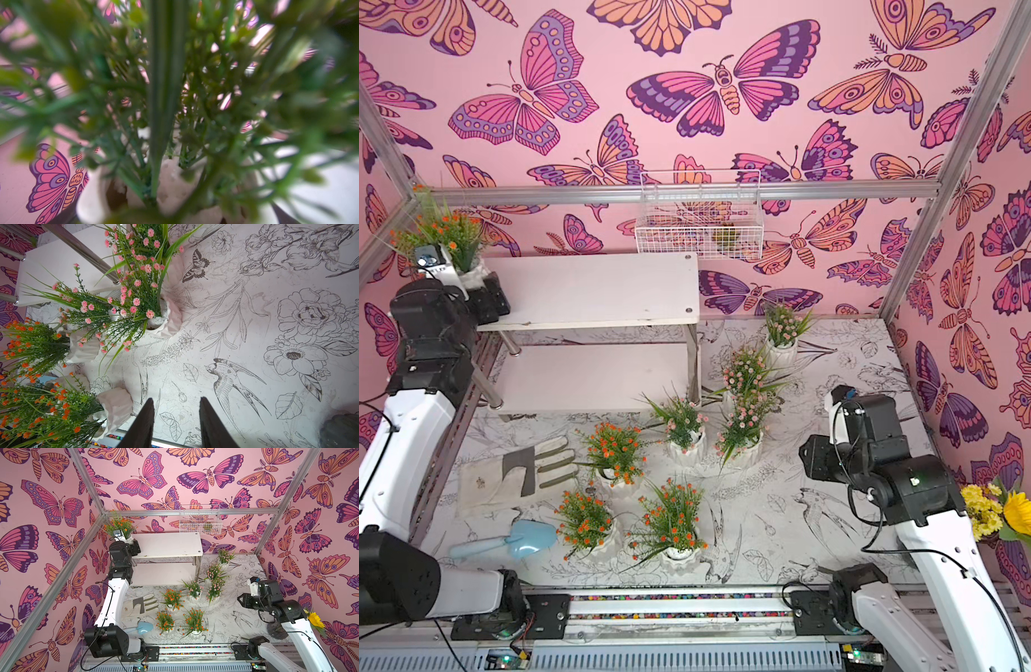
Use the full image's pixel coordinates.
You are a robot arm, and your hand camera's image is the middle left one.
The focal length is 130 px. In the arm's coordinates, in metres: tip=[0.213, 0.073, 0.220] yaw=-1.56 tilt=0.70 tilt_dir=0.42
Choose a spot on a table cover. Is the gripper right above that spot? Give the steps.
Table cover: pixel (252, 340)
Going straight down, the gripper lands at: (206, 373)
Error right in the image ≈ 0.102 m
Error up in the image ≈ 0.068 m
Image right, in the arm's axes = (cos(yaw), sin(yaw)) = (cos(-1.56), sin(-1.56)) = (0.011, -1.000)
Image up, in the arm's axes = (-sin(yaw), cos(yaw)) = (1.000, 0.011)
Move = error right * image right + error up * image up = 0.102 * (0.011, -1.000) + 0.068 * (1.000, 0.011) = (0.069, -0.101) m
Target = tip + move = (0.213, 0.073) + (0.069, -0.101) = (0.282, -0.028) m
Distance to move = sqrt(0.069^2 + (-0.101)^2) = 0.122 m
Lined up (within 0.02 m)? 0.122 >= 0.02, so no
